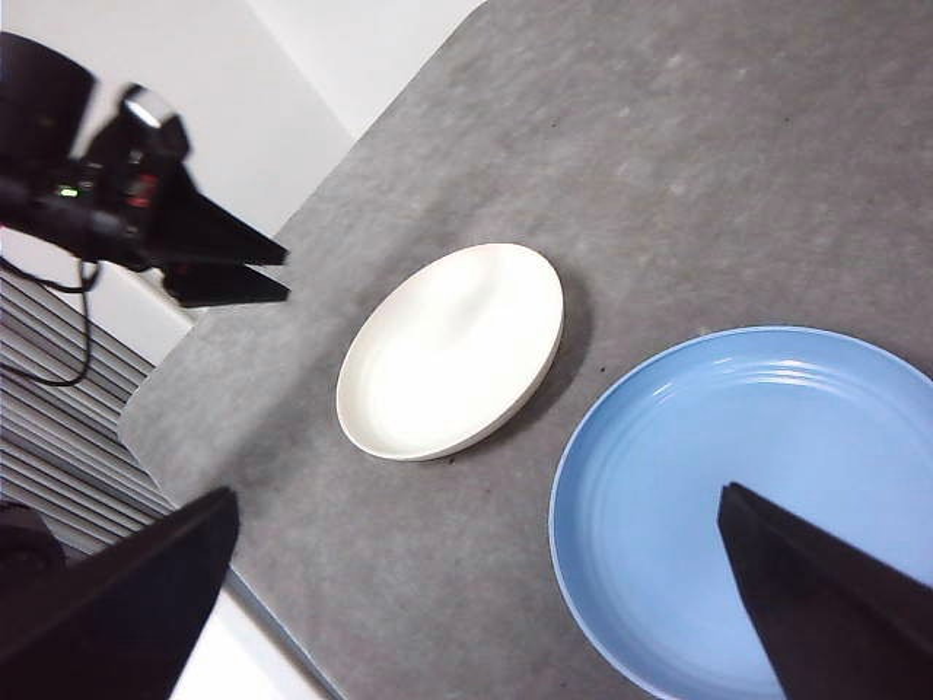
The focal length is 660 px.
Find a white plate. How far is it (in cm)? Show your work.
Pixel: (452, 350)
Endpoints: (350, 441), (553, 267)
Size in pixels = √((553 − 350)² + (441 − 267)²) = 267 px
Physical size ≈ 19.5 cm
Depth = focal length × physical size ÷ size in pixels = 660 × 19.5 ÷ 267 = 48.2 cm
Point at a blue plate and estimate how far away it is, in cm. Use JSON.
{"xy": [787, 438], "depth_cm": 34.0}
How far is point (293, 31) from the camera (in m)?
1.272
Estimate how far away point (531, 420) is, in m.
0.440
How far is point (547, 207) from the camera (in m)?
0.570
